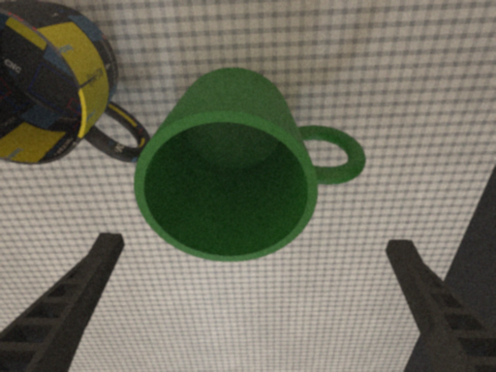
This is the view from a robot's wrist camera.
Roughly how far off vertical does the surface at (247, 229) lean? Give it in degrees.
2
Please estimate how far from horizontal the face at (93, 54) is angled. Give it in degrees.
86
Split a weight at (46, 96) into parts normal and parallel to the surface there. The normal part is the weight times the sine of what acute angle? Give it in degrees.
90
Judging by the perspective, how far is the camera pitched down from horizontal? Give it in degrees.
56
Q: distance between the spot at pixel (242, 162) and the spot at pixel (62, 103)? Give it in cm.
13.4
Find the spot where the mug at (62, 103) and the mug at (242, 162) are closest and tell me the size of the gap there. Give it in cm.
0.9
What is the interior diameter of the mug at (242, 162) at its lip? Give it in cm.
8.2
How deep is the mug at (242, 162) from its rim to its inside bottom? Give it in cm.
9.1
